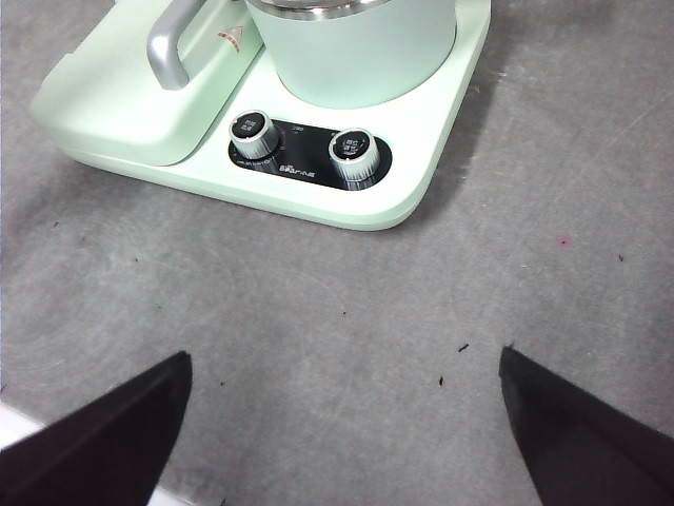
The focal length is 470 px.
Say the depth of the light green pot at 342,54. About 32.9 cm from the camera.
